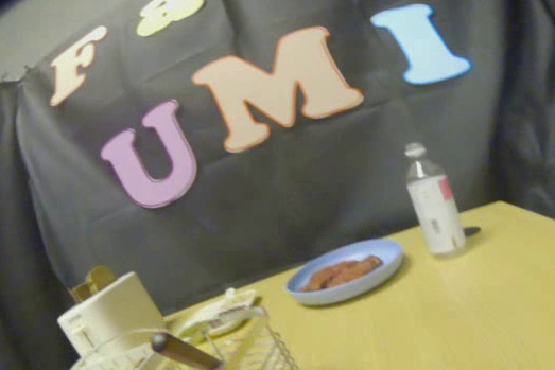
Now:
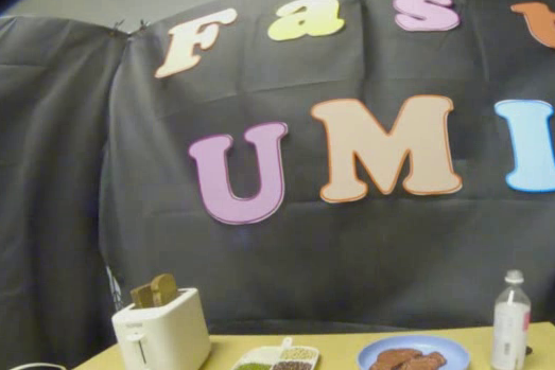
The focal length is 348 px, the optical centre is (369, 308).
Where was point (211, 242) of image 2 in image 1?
[149, 229]
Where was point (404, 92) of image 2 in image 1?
[277, 35]
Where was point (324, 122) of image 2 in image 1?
[207, 85]
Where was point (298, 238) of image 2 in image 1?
[224, 197]
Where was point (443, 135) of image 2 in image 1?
[326, 58]
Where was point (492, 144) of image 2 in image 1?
[380, 52]
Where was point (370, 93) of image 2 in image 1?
[245, 47]
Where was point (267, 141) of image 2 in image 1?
[164, 120]
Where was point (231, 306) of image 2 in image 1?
[187, 282]
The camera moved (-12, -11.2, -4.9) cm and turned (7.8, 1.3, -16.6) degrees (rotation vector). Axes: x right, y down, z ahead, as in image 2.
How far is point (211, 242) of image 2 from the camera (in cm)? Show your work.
Match in image 1: (149, 229)
Lens distortion: too large to triangulate
Estimated depth ≈ 91.0 cm
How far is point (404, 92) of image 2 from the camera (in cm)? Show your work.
Match in image 1: (277, 35)
Lens distortion: too large to triangulate
Estimated depth ≈ 73.2 cm
